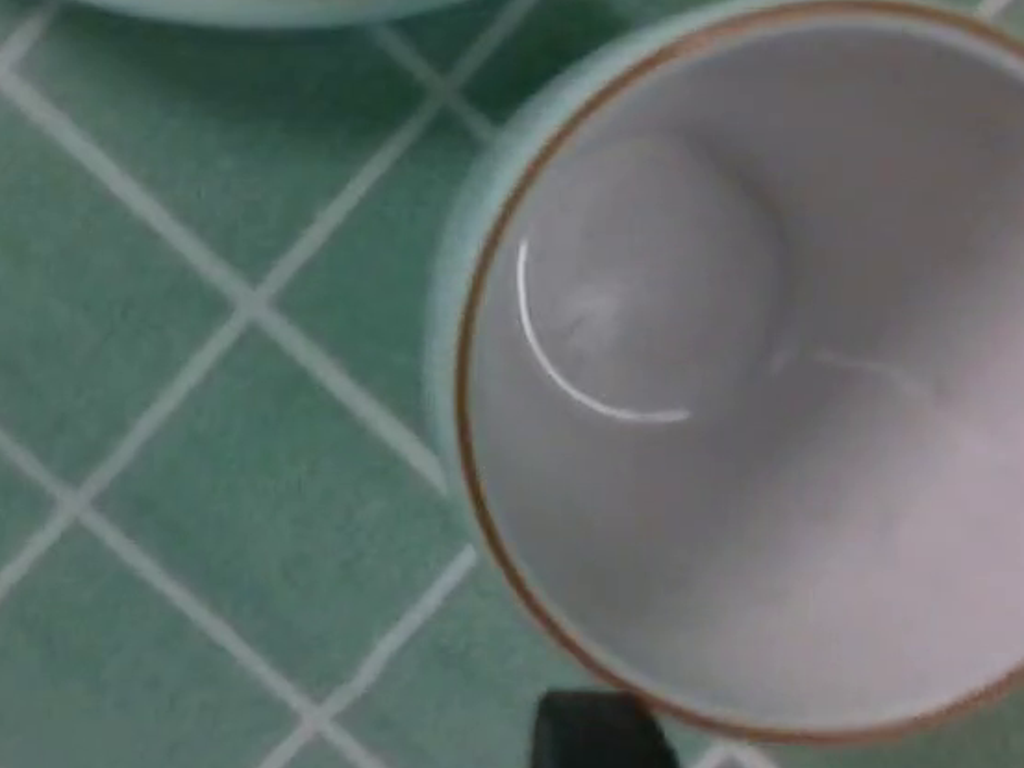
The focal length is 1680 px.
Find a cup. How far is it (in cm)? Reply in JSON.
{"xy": [813, 291], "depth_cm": 23.7}
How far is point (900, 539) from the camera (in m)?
0.188
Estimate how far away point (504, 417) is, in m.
0.242
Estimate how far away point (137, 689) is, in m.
0.250
